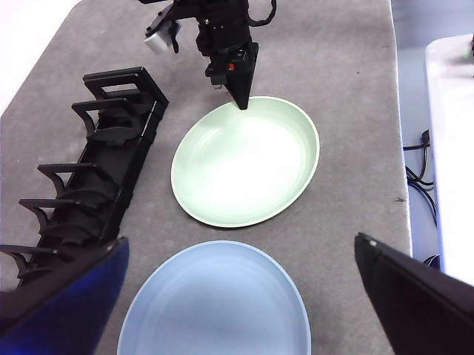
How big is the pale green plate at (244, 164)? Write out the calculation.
True size ~ 20.1 cm
Opposite edges: (175, 197), (315, 127)
Size in pixels = sqrt((315 - 175)**2 + (197 - 127)**2) = 157 px
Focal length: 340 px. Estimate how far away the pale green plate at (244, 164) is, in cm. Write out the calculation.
Distance = focal length * true size / size in pixels = 340 * 20.1 / 157 = 43.5 cm
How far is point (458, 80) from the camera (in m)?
0.409
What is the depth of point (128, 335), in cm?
35.8
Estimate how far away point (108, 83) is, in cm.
54.2
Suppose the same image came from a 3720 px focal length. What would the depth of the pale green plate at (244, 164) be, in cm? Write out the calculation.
Distance = focal length * true size / size in pixels = 3720 * 20.1 / 157 = 476.3 cm
